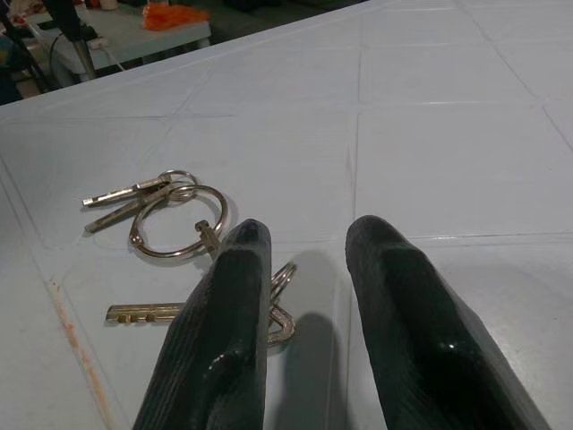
Q1. what depth is the point at <195, 193> at
A1. 167 mm

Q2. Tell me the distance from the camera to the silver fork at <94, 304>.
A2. no silver fork in this image

Q3. i need the depth for the point at <470, 211>
A3. 154 mm

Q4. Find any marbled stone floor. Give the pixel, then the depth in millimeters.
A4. not found

Q5. Give the pixel coordinates of any keys.
A5. <169, 216>

